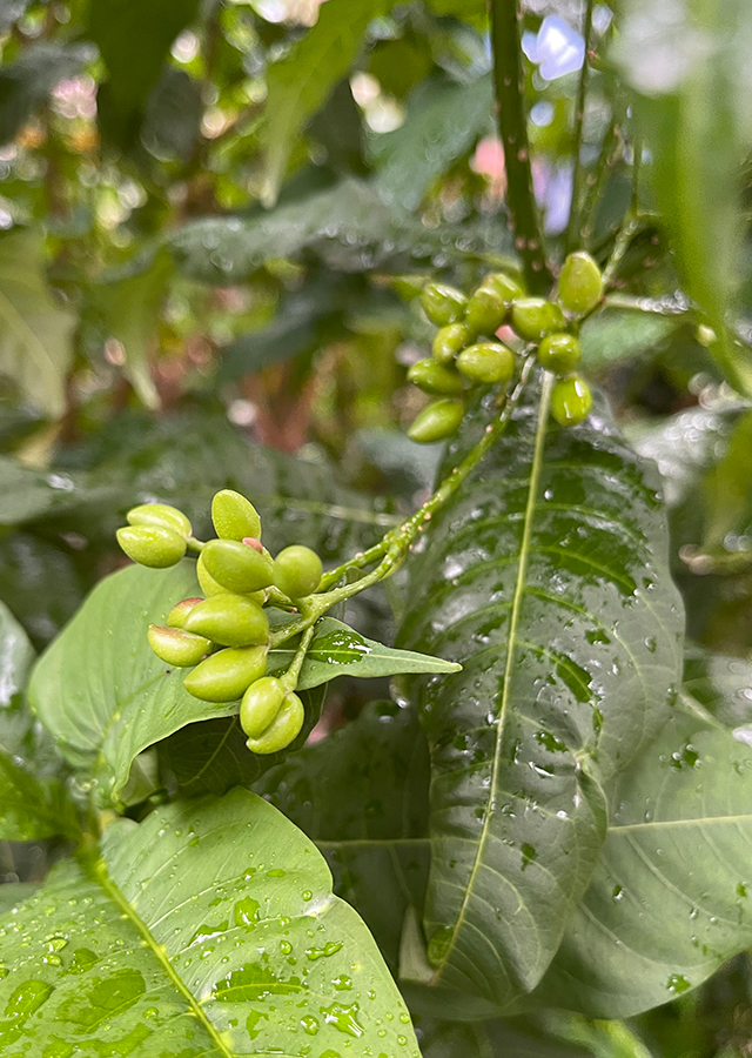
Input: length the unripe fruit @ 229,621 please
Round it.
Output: 1 centimetre
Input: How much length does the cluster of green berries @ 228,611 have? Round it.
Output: 4 centimetres
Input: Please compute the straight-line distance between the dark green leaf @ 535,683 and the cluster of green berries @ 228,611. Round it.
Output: 6 centimetres
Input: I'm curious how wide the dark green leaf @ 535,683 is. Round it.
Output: 5 centimetres
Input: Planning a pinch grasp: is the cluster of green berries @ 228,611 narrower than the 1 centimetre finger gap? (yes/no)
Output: no
